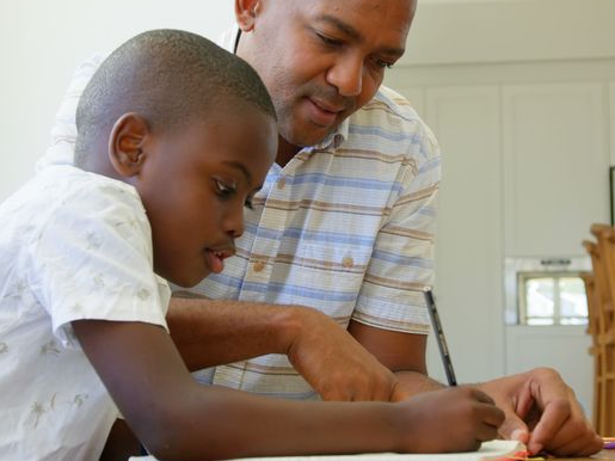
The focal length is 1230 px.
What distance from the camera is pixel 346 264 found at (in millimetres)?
1563

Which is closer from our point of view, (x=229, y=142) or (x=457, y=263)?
(x=229, y=142)

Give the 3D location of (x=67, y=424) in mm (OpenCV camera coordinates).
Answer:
(-197, 159, 1025)

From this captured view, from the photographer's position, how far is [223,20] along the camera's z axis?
8.82ft

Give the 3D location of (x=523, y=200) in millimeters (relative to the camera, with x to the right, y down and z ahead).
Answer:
(1304, -183, 7389)

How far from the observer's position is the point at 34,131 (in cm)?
276

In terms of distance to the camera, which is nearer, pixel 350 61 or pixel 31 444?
pixel 31 444

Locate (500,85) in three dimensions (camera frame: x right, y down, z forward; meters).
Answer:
(1.19, -0.89, 7.54)

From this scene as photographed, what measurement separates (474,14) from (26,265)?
6811mm

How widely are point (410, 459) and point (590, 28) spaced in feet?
22.7

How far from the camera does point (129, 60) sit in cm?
114

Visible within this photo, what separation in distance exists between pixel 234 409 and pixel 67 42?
2056mm

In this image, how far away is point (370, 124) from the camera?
161 cm

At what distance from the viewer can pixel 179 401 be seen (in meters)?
0.83

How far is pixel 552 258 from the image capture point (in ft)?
24.0

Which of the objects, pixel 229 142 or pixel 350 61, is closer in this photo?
pixel 229 142

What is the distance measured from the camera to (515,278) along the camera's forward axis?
24.1ft

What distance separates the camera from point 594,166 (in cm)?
729

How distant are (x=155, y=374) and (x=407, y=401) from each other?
18cm

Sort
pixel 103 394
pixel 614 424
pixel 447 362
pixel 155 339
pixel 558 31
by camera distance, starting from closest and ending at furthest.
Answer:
pixel 155 339, pixel 103 394, pixel 447 362, pixel 614 424, pixel 558 31

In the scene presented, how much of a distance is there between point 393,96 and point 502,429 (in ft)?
2.16

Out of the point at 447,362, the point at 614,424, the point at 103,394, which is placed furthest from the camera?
the point at 614,424

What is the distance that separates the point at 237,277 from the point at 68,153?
0.88 ft
